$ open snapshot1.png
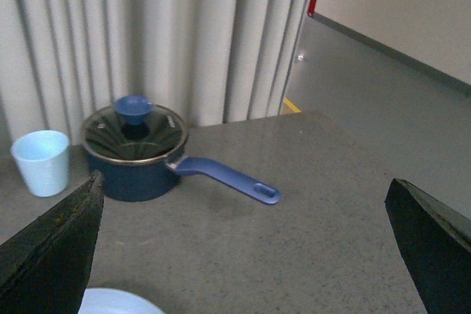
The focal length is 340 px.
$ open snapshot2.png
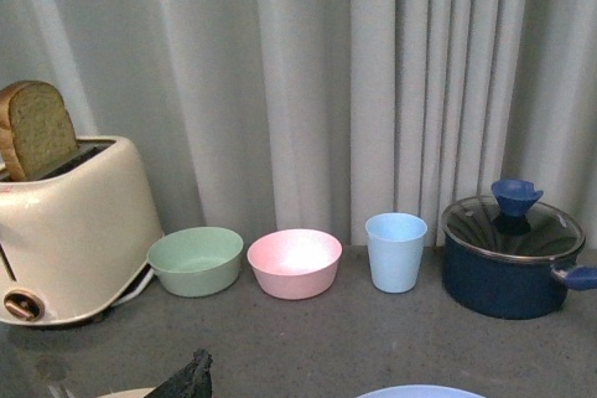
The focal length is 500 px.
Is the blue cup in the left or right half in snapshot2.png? Right.
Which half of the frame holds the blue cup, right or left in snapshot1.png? Left.
